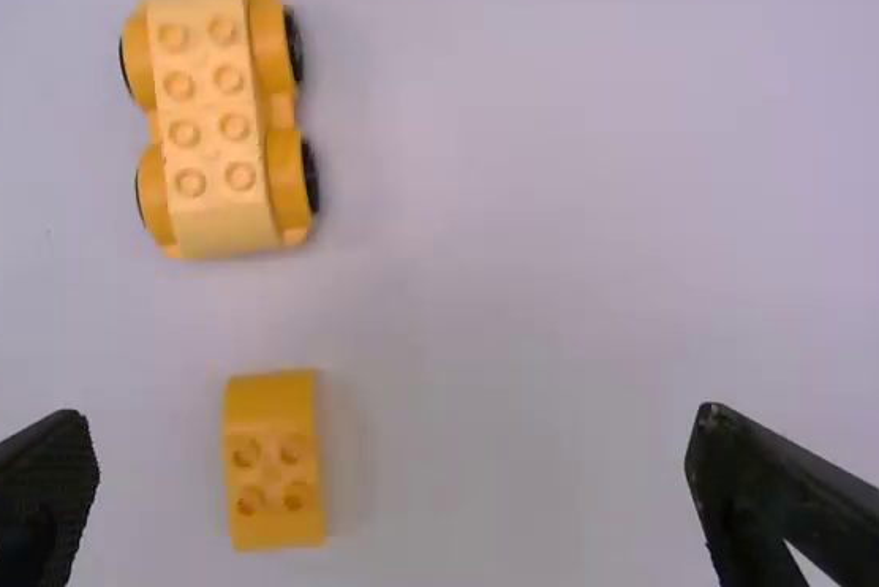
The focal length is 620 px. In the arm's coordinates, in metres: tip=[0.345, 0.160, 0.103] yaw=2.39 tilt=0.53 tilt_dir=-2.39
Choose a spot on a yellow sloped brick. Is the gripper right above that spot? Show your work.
Yellow sloped brick: pixel (275, 461)
Going straight down, the gripper lands at: (375, 336)
Error right in the picture ≈ -0.035 m
Error up in the picture ≈ -0.038 m
Picture right, in the arm's axes = (cos(yaw), sin(yaw)) = (cos(2.39), sin(2.39)) = (-0.731, 0.683)
Picture up, in the arm's axes = (-sin(yaw), cos(yaw)) = (-0.683, -0.731)
Move = error right · picture right + error up · picture up = -0.035 · (-0.731, 0.683) + (-0.038) · (-0.683, -0.731) = (0.052, 0.004) m
Target = tip + move = (0.345, 0.160) + (0.052, 0.004) = (0.397, 0.164) m
Distance to move = √(0.052² + 0.004²) = 0.052 m
Lined up (within 0.02 m)? 0.052 ≥ 0.02, so no
